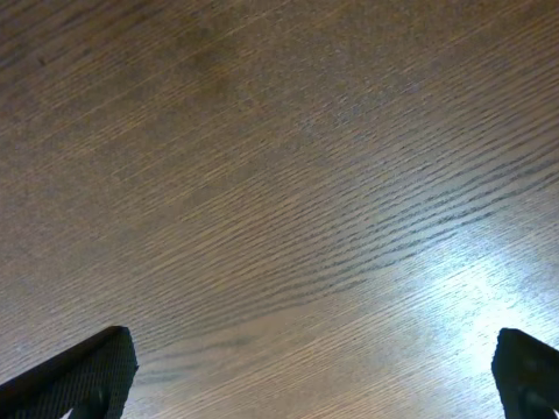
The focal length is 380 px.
Input: How much distance separates the camera from pixel (372, 328), in mm? Format: JSON
Output: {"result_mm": 225}
Input: What's the camera's distance to pixel (493, 73), in mm? Format: JSON
Output: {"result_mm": 182}
Input: How far does the camera sit from pixel (451, 196), in mm? Format: JSON
Output: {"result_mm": 201}
Input: Is pixel (111, 96) more distant from the camera than 400 mm? Format: JSON
Output: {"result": false}
